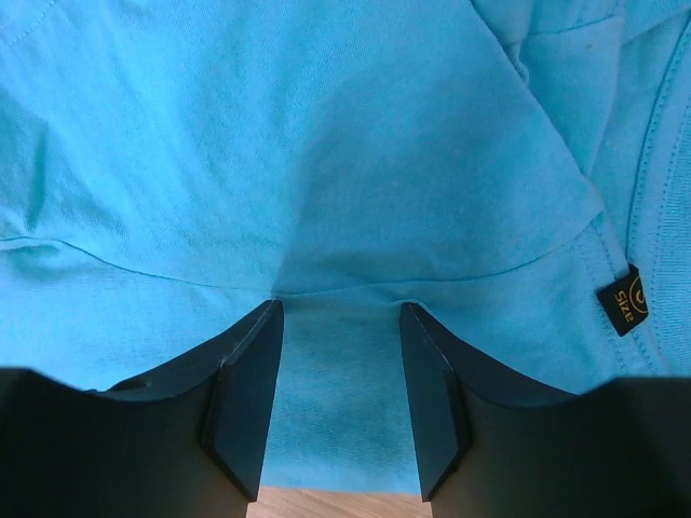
For the point at x=468, y=103 versus the point at x=389, y=482, closer to the camera is the point at x=468, y=103.
For the point at x=34, y=360 versus the point at x=174, y=65, closer to the camera is the point at x=174, y=65.
For the point at x=416, y=383 versus the point at x=167, y=214, closer to the camera is the point at x=416, y=383.
In camera coordinates, the point at x=272, y=192 has a depth of 0.149m.
The vector from the point at x=416, y=383 to the point at x=272, y=192 has a length of 0.081m.
